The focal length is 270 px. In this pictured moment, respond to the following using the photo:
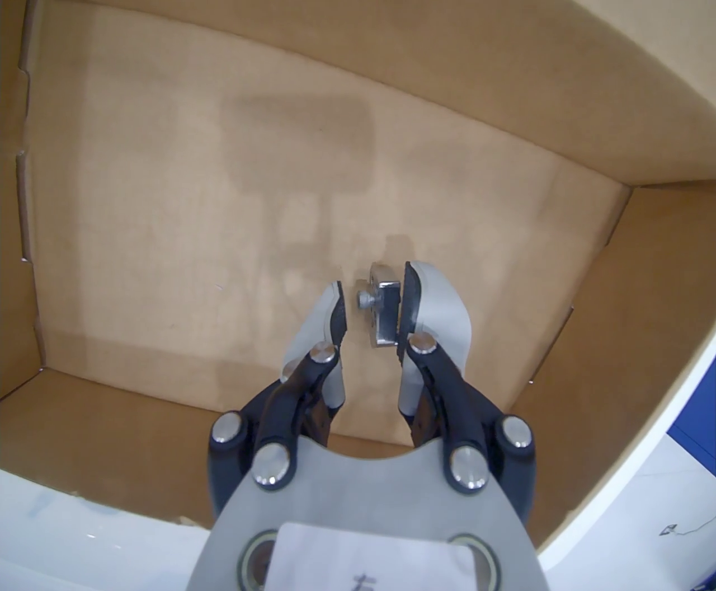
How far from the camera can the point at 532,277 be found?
0.489 ft

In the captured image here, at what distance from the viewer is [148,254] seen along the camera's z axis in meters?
0.127

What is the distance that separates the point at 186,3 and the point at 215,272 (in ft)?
0.365

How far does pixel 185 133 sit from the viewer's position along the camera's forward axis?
11.2 cm

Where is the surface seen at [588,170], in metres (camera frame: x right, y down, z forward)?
(0.110, -0.057, 0.132)

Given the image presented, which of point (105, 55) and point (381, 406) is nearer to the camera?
point (105, 55)

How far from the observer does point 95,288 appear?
0.425ft

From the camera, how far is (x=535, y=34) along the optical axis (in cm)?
7.2

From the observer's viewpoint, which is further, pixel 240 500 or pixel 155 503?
pixel 155 503

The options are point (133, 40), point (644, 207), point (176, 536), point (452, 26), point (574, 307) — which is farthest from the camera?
point (176, 536)

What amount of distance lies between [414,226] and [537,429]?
0.143 metres

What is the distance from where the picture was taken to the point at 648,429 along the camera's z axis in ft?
0.362

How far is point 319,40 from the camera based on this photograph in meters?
0.097

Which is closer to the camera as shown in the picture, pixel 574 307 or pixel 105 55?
pixel 105 55

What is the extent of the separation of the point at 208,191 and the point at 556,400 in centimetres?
21.8

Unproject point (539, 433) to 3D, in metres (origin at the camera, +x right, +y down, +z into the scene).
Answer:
(0.102, 0.090, 0.158)

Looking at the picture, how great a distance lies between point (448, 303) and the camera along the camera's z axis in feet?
0.330

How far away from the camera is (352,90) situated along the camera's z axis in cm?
11.3

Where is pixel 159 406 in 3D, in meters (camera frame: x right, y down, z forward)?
(-0.126, 0.073, 0.150)

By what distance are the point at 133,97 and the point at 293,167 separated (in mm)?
75

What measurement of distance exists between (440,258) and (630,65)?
0.094 m

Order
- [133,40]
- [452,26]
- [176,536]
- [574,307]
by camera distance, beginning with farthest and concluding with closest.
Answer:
[176,536] → [574,307] → [133,40] → [452,26]

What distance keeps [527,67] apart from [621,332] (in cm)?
12.9
